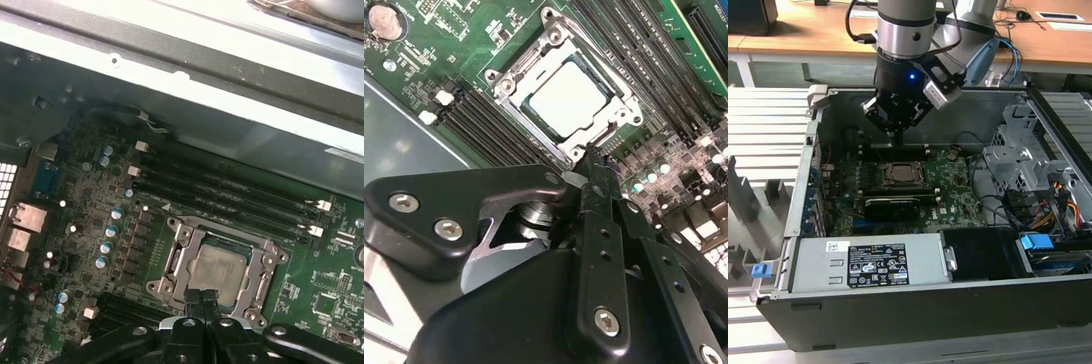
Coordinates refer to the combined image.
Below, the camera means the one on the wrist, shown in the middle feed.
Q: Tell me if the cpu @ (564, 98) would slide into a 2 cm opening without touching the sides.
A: No.
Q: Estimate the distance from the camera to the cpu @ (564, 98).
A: 21.5 cm.
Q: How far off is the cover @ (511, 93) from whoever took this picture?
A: 21.6 cm.
